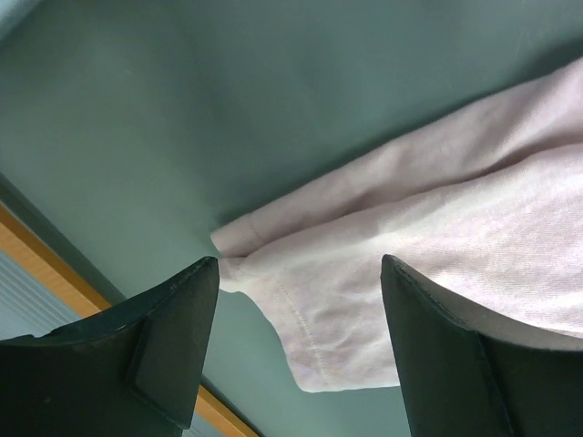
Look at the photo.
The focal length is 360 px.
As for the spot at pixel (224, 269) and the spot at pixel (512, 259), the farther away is the spot at pixel (224, 269).
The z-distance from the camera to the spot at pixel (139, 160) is 182 mm.
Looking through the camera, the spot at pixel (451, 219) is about 160 mm away.
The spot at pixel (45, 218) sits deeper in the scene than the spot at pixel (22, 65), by 58 mm.
